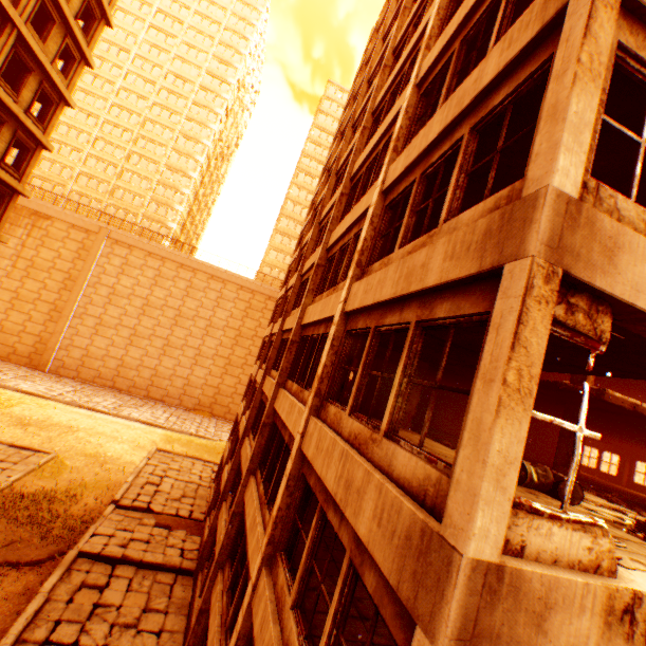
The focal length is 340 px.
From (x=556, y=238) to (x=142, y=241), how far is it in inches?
1909

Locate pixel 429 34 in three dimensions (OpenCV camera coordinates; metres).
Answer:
(2.74, -7.37, 8.53)

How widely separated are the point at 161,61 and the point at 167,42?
3.67 m

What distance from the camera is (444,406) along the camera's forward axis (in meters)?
19.2

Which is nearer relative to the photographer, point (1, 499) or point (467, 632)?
point (467, 632)

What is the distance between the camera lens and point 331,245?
39.8ft

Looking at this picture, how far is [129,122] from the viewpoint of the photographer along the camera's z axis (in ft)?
173

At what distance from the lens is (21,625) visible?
10723 mm

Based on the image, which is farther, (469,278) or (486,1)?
(486,1)

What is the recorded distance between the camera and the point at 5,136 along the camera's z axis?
56.5 feet

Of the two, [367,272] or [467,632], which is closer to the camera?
[467,632]

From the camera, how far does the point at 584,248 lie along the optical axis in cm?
288

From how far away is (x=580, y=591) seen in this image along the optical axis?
8.66ft

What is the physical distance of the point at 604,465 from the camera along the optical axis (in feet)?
198

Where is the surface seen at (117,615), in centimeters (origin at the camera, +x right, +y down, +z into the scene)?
(-730, 1044, 1227)

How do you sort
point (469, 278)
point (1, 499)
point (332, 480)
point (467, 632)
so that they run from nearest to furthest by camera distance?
point (467, 632), point (469, 278), point (332, 480), point (1, 499)

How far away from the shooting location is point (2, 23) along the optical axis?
15.0 metres

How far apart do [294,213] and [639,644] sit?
60237 millimetres

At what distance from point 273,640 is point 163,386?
1684 inches

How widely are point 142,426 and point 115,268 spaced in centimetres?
2146

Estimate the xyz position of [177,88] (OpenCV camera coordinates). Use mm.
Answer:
(-23500, -37957, 54754)

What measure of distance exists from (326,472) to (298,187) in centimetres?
5968

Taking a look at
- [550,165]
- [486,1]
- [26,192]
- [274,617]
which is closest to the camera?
[550,165]
